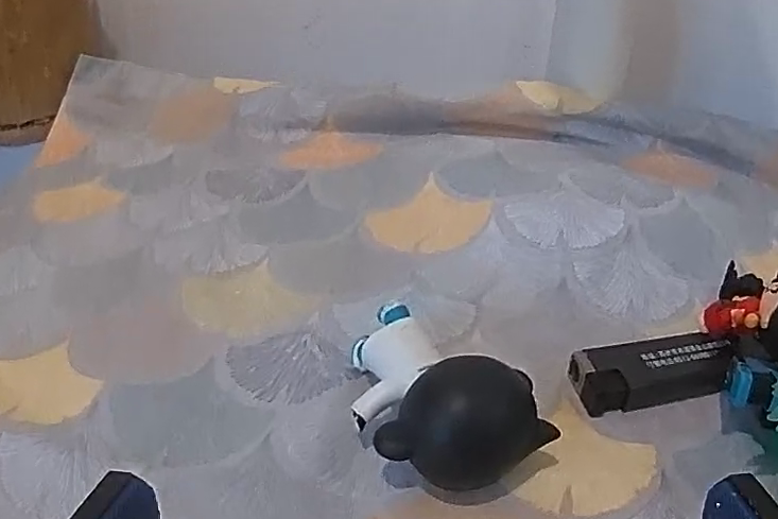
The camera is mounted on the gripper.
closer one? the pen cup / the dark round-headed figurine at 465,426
The dark round-headed figurine.
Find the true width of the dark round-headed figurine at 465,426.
4.1 centimetres.
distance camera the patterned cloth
24.4 centimetres.
